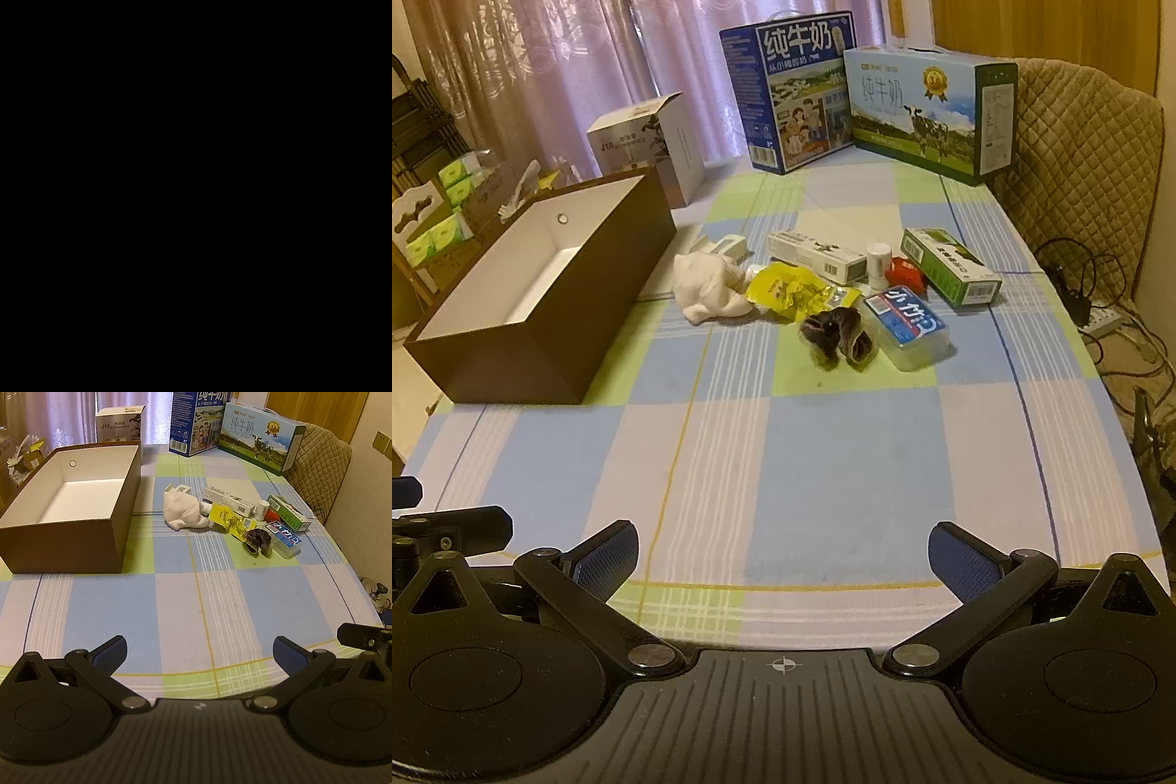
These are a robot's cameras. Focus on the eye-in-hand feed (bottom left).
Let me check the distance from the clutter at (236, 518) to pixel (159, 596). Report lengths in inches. 9.7 in
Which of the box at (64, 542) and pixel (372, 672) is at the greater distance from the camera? the box at (64, 542)
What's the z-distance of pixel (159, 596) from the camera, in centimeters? 35.6 cm
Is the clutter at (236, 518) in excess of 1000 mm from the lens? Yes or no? no
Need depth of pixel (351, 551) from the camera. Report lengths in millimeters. 899 mm
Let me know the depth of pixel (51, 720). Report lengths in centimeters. 4.5 cm
